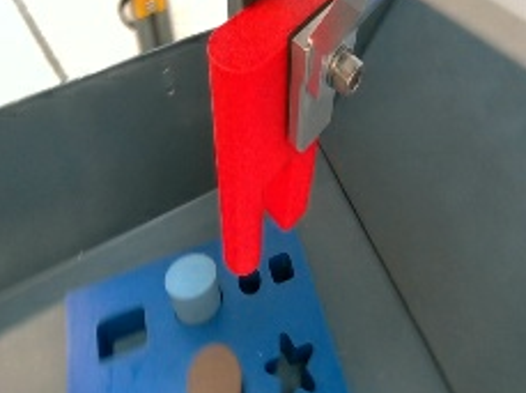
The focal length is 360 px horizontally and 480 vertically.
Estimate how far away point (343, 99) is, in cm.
47.1
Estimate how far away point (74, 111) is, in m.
0.338
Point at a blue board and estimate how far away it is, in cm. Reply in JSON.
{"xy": [129, 355], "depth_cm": 31.6}
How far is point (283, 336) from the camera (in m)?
0.335
